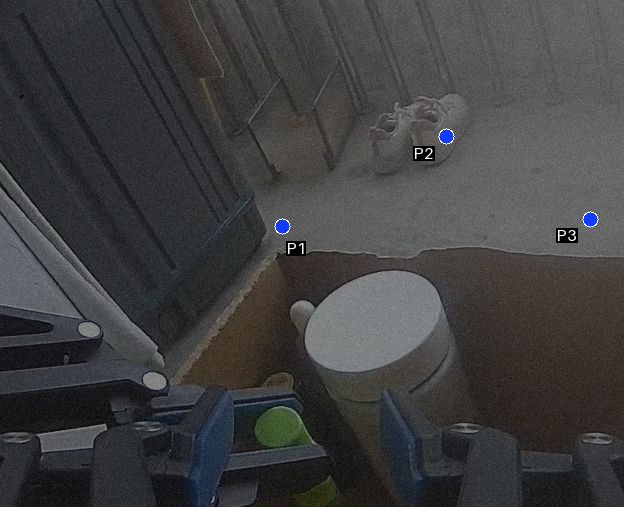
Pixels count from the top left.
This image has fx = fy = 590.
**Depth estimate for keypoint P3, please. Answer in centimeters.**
100.2

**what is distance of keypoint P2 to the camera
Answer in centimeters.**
130.4

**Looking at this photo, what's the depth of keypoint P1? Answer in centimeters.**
136.6

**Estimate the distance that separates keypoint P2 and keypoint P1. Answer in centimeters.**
41.9

